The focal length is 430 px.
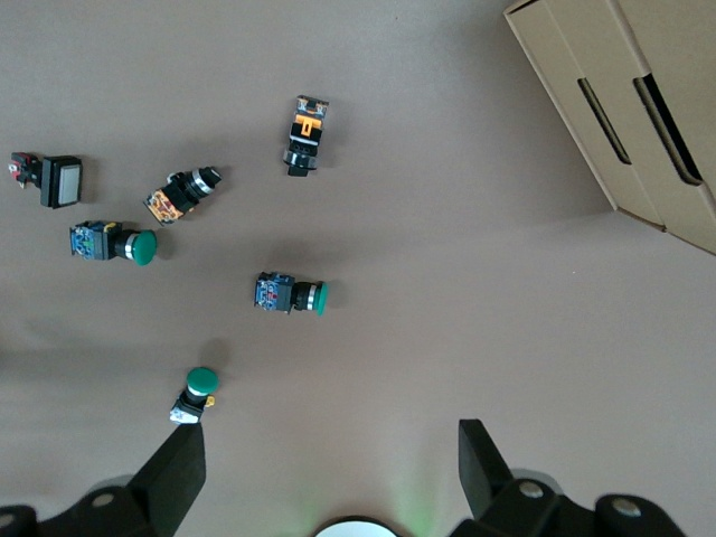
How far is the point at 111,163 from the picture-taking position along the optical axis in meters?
0.448

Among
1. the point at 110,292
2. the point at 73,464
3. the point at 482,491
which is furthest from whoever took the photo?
the point at 73,464

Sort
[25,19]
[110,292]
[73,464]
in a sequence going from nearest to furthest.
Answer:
[25,19] < [110,292] < [73,464]

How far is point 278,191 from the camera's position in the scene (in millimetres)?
462

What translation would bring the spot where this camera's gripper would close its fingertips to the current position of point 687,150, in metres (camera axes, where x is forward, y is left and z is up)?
(0.119, -0.226, 0.139)

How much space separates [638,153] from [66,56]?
1.704 ft

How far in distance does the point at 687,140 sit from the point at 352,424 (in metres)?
0.477

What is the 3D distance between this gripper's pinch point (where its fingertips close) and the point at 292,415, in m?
0.441

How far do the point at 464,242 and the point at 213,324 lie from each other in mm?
313

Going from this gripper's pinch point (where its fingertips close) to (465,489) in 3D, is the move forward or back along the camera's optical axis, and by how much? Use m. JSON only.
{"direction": "back", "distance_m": 0.022}

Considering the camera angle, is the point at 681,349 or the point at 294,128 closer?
the point at 294,128

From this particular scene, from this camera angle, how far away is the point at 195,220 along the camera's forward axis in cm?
47.2

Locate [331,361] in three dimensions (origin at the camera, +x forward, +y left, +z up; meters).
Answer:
(0.544, 0.036, -0.115)

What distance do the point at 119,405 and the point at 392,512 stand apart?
41.9 cm

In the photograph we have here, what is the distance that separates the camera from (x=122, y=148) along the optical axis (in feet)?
1.451

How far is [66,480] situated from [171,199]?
0.473m

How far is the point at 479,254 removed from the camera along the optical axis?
492 mm

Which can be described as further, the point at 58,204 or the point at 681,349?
the point at 681,349

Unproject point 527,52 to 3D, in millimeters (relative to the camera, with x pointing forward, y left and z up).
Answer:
(409, -159, 208)

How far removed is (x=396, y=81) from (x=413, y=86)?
0.057 ft

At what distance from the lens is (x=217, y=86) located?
0.421 meters

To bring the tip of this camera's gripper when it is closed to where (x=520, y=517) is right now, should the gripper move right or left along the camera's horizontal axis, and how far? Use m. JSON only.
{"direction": "right", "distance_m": 0.046}

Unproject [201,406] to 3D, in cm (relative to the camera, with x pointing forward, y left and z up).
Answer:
(54.2, 20.0, -17.2)

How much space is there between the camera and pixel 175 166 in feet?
1.476

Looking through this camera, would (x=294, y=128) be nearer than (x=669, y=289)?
Yes

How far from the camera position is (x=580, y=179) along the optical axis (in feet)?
1.511

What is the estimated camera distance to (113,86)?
1.378ft
